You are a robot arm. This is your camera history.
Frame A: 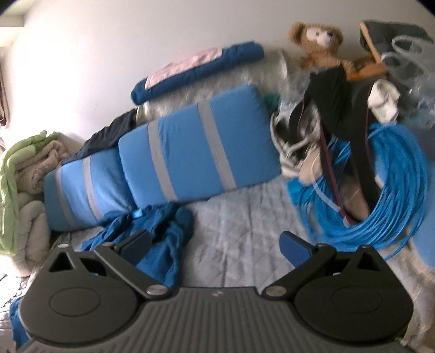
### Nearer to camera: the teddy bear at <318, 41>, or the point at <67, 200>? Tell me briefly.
The teddy bear at <318, 41>, it seems.

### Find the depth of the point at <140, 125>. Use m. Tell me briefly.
0.78 m.

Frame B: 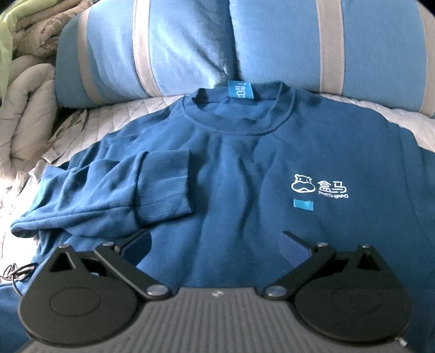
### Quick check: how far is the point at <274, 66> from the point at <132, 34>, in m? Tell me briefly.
0.31 m

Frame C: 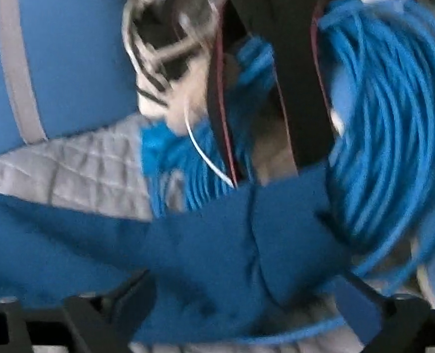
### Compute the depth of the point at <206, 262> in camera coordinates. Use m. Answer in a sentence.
That's 0.27 m.

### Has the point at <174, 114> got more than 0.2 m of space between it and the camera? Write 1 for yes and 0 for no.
1

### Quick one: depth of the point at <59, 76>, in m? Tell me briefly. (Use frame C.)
0.52 m.

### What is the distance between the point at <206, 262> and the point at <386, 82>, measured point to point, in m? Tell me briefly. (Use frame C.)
Somewhere around 0.19 m.

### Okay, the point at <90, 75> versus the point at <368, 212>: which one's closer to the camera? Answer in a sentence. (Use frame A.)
That's the point at <368, 212>.

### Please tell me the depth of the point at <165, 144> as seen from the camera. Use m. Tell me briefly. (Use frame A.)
About 0.68 m from the camera.

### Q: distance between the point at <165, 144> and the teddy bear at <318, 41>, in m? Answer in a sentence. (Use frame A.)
The distance is about 0.74 m.

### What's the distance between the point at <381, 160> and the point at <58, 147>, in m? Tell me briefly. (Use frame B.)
0.66 m

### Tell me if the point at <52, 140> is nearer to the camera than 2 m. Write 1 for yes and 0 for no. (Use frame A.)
1

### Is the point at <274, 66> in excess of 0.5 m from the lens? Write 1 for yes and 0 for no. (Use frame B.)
0

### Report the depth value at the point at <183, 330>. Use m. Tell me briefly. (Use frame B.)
About 0.04 m.

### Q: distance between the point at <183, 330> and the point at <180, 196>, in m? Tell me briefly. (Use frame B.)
Close to 0.16 m.

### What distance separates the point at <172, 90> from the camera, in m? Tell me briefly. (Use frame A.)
About 0.69 m from the camera.

